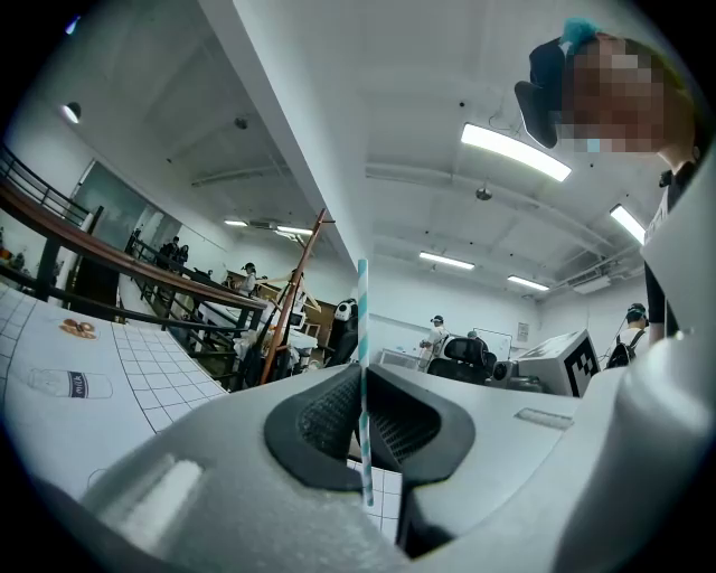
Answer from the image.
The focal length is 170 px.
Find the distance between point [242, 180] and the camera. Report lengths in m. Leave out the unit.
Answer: 3.263
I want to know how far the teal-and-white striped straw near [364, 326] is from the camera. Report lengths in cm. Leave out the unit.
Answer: 10.1
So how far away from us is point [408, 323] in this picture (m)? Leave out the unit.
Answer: 4.283
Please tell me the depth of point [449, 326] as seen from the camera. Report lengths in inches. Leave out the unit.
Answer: 162.6
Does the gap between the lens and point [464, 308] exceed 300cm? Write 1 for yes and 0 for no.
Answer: 1
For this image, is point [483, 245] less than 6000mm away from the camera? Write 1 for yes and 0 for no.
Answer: 1
